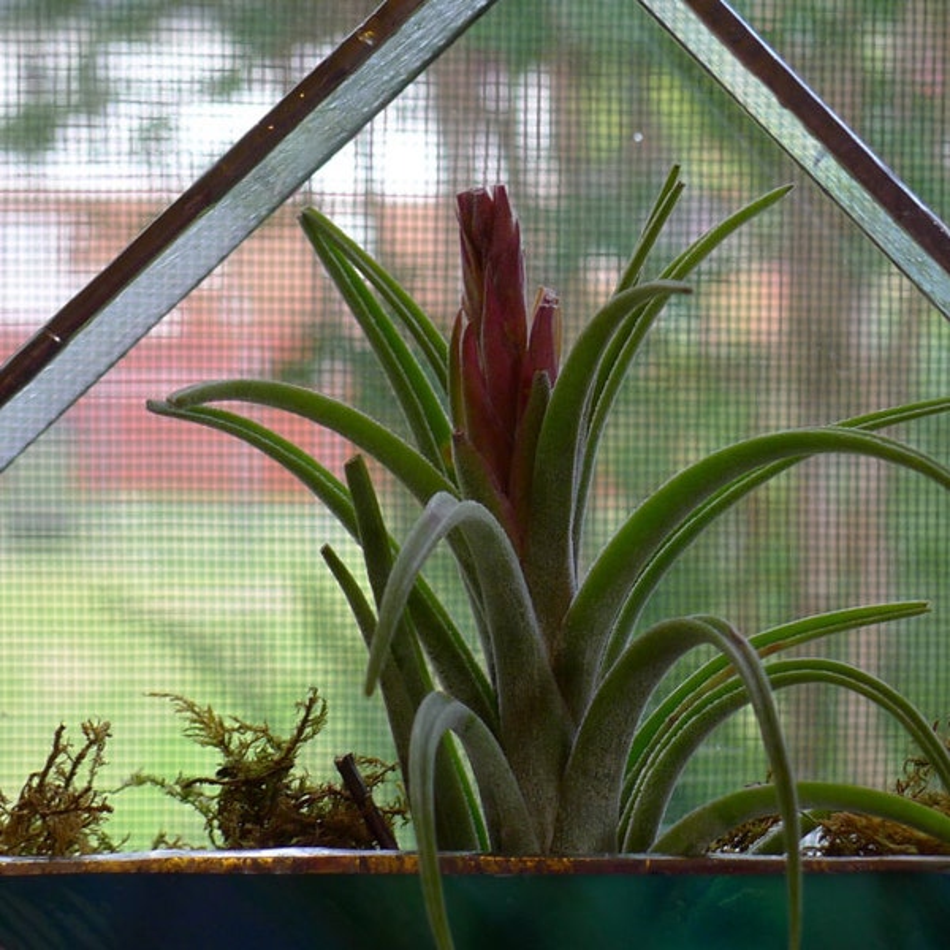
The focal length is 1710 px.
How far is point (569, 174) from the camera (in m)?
0.41
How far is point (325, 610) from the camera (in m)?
0.41
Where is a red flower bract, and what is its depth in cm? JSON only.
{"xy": [497, 344], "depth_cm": 30.6}
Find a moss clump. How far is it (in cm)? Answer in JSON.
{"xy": [274, 787], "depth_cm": 33.1}
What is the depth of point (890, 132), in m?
0.41
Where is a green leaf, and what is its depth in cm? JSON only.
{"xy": [642, 328], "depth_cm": 31.1}
